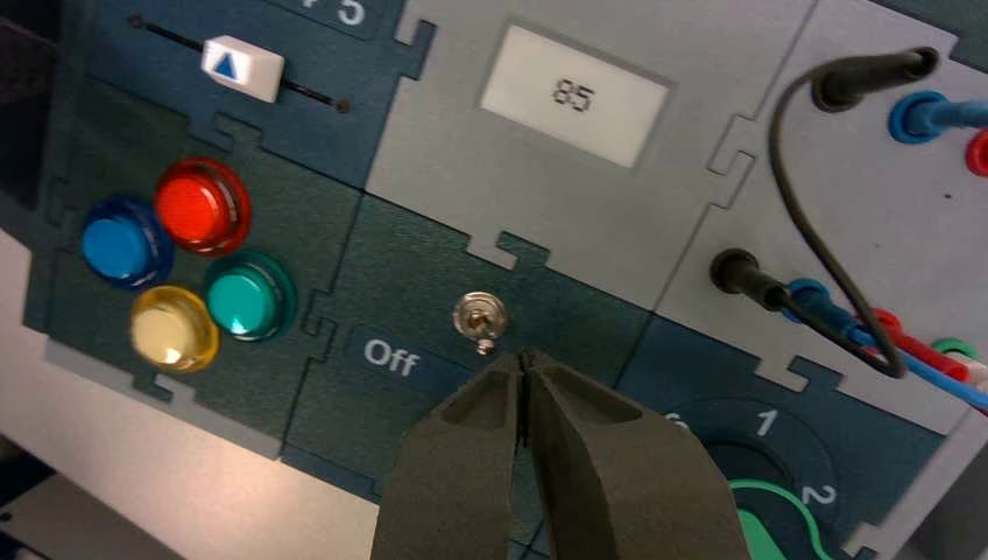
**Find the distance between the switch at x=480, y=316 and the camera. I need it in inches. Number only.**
6.3

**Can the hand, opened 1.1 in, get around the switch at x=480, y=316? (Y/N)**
Y

